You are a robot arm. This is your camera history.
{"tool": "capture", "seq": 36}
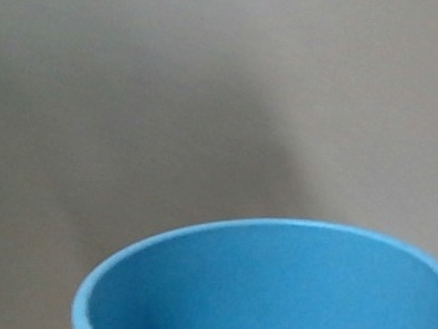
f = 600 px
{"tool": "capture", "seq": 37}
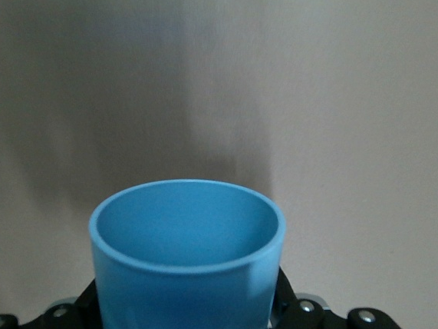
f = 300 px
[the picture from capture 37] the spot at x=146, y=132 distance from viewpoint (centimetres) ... 16.9
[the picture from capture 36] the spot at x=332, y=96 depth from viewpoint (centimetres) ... 26.2
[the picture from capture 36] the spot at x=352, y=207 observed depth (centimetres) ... 25.7
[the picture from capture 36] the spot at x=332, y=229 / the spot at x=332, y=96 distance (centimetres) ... 11.4
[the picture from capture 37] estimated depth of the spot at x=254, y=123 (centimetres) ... 17.6
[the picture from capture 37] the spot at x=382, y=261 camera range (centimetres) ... 19.3
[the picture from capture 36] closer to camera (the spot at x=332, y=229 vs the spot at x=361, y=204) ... spot at x=332, y=229
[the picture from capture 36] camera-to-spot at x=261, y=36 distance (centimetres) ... 26.7
